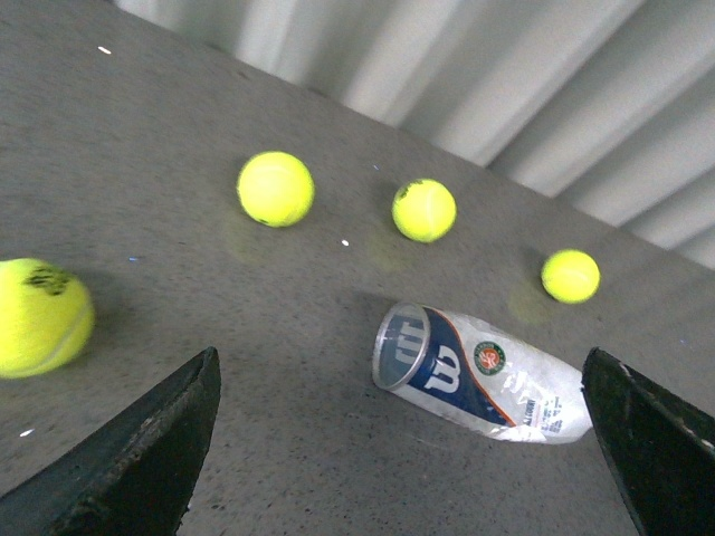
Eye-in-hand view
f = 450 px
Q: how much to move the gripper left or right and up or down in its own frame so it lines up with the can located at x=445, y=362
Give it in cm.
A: 5.9 right / 15.8 down
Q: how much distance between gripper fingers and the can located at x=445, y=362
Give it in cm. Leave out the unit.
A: 24.8
